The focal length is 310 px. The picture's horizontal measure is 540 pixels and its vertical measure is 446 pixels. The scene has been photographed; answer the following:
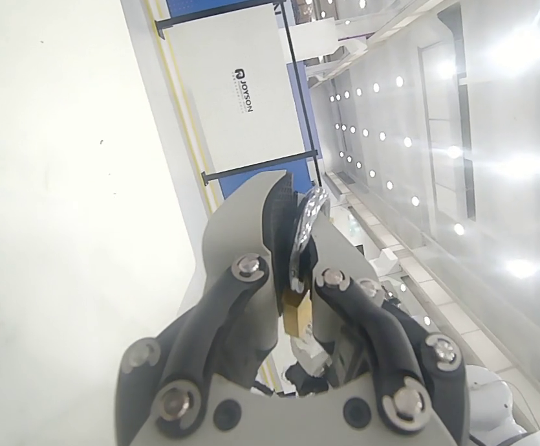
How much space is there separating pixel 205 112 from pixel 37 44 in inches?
114.03

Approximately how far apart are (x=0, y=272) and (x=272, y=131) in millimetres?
2990

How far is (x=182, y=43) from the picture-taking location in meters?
2.843

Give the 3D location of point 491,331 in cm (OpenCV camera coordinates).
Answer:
(447.4, 223.0, 584.1)

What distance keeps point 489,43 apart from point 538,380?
5.810 meters

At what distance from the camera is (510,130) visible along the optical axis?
4.274 meters

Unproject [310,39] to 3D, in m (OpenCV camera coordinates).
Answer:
(0.857, -4.024, 6.429)

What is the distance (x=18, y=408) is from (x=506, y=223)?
6.265m

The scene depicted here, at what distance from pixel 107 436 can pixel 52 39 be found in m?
0.452

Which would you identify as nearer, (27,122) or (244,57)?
(27,122)

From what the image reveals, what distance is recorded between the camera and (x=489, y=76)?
4.362m

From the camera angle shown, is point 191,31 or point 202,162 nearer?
point 191,31

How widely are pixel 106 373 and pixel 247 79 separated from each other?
298.4cm

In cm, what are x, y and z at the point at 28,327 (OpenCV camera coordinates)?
(-20.3, 8.8, 27.6)

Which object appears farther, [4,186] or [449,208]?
[449,208]

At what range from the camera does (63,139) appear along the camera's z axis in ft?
1.191

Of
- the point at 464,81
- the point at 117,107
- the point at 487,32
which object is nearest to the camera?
the point at 117,107

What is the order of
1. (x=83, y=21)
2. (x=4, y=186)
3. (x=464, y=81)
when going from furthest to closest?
1. (x=464, y=81)
2. (x=83, y=21)
3. (x=4, y=186)

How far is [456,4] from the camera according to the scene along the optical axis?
15.173 ft

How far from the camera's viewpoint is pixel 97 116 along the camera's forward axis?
440 mm

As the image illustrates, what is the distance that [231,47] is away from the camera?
2824mm

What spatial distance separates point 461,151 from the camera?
214.18 inches

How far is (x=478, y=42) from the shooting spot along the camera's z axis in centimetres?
433.6
